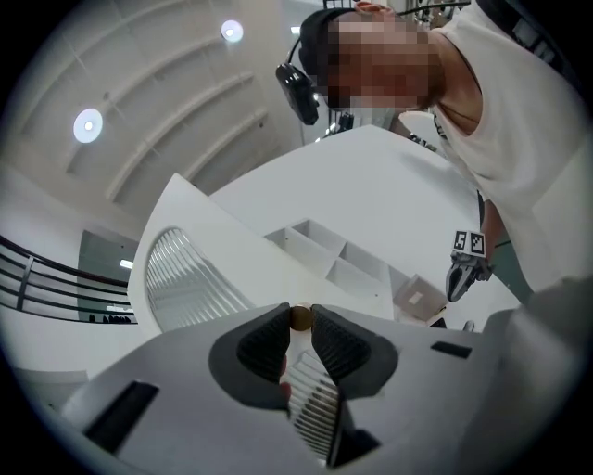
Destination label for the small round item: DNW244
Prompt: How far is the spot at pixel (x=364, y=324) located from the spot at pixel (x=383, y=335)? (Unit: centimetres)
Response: 1.5 cm

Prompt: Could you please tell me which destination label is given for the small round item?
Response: DNW244

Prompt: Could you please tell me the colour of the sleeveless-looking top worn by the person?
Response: White

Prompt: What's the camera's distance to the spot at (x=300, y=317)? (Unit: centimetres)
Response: 10.7 cm

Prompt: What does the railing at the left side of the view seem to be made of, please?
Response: Dark-painted metal

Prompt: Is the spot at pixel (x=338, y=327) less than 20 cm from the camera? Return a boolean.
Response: True

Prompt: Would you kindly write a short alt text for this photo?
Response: A fisheye view from a gripper shows a person leaning over a table with a divided tray on it.

